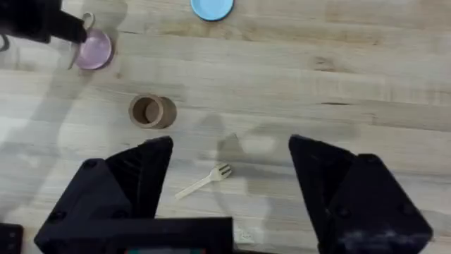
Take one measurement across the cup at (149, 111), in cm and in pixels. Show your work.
True span ≈ 8.1 cm
Opposite edges: (128, 111), (176, 111)
Span in pixels = 176 - 128 = 48 px
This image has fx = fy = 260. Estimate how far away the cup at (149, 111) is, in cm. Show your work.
Distance = focal length × true span / span in pixels = 260 × 8.1 / 48 = 43.9 cm
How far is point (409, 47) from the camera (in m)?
0.47
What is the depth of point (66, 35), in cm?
37.8
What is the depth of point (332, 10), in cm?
47.6
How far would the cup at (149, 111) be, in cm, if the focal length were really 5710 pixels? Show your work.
Distance = focal length × true span / span in pixels = 5710 × 8.1 / 48 = 963.6 cm
